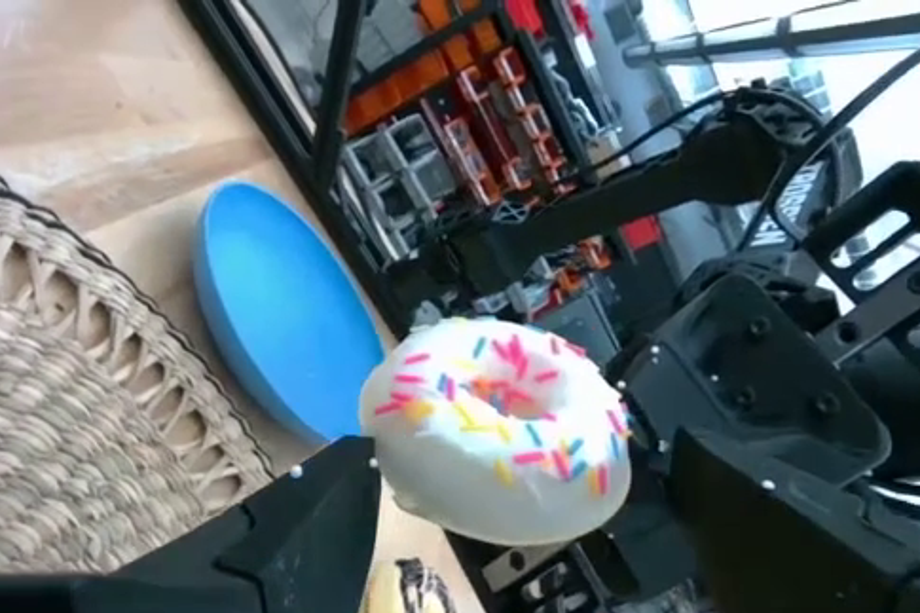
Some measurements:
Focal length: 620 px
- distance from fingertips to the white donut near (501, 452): 11mm.
